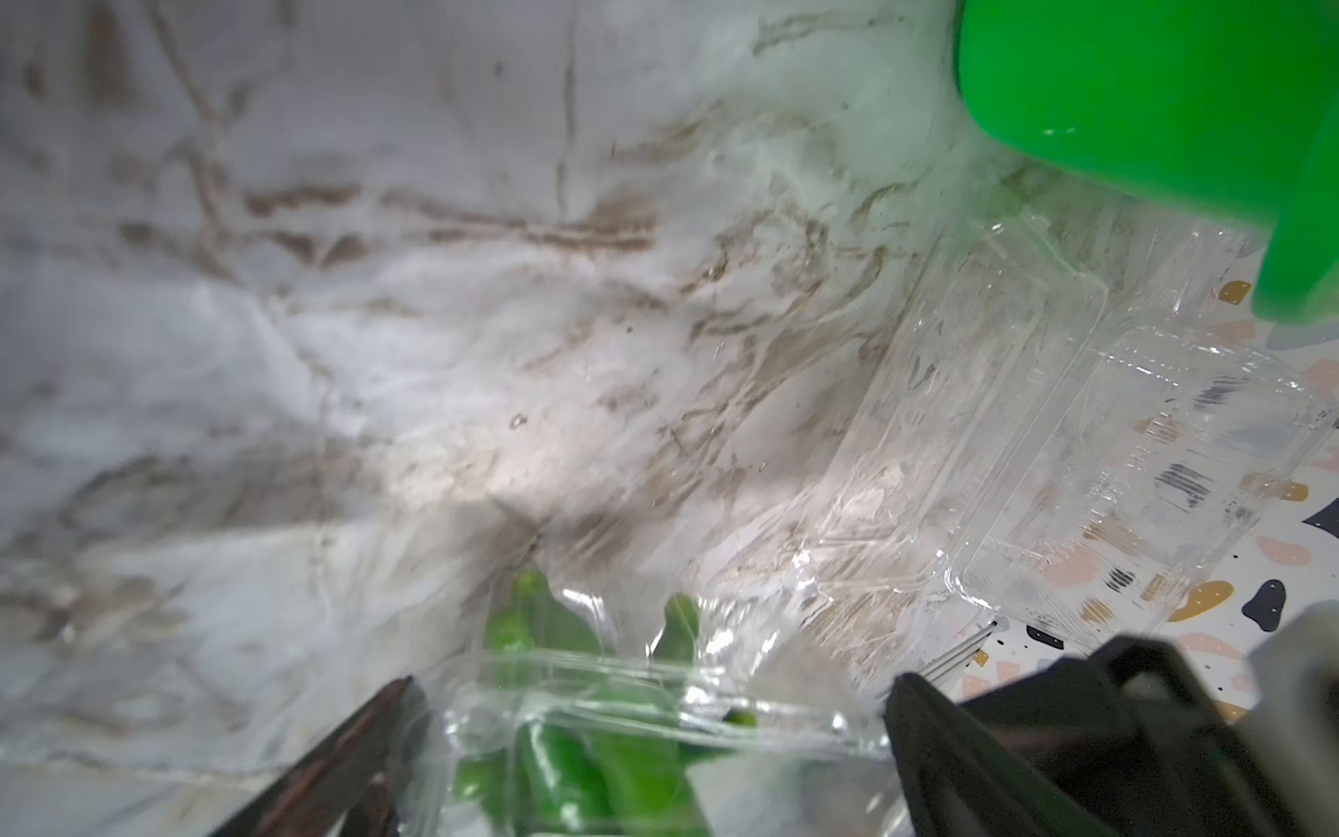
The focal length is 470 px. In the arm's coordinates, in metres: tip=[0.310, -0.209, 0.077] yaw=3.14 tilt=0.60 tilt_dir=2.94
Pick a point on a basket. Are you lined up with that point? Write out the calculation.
Basket: pixel (1124, 94)
Spot straight below the gripper: (546, 517)
Gap right in the image ≈ 0.130 m
Gap up in the image ≈ 0.095 m
Image right, in the arm's axes = (cos(yaw), sin(yaw)) = (cos(3.14), sin(3.14)) = (-1.000, 0.002)
Image up, in the arm's axes = (-sin(yaw), cos(yaw)) = (-0.002, -1.000)
Move = gap right × image right + gap up × image up = 0.130 × (-1.000, 0.002) + 0.095 × (-0.002, -1.000) = (-0.130, -0.095) m
Goal = tip + move = (0.310, -0.209) + (-0.130, -0.095) = (0.180, -0.304) m
Length of the move = √((-0.130)² + (-0.095)²) = 0.161 m
Lined up (within 0.02 m)? 0.161 ≥ 0.02, so no
